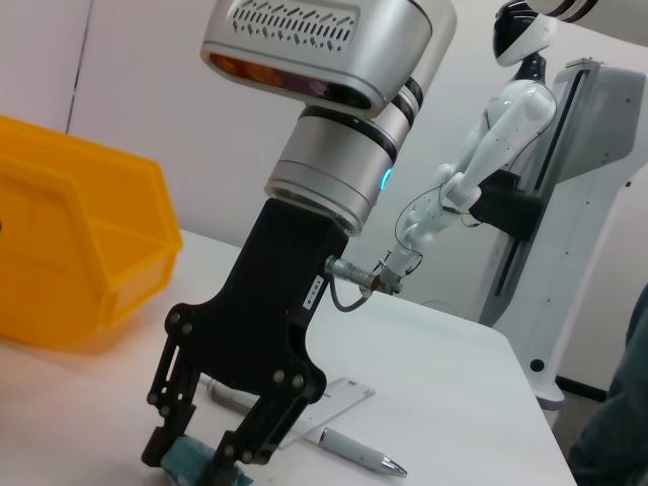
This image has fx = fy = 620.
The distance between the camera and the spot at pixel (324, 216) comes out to 0.291 m.
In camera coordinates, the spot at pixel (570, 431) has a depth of 2.342 m.
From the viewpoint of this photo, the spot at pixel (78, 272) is 0.385 m away.
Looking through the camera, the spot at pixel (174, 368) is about 0.306 m away.
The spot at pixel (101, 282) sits 0.382 m from the camera.
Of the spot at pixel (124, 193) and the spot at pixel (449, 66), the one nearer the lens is the spot at pixel (124, 193).
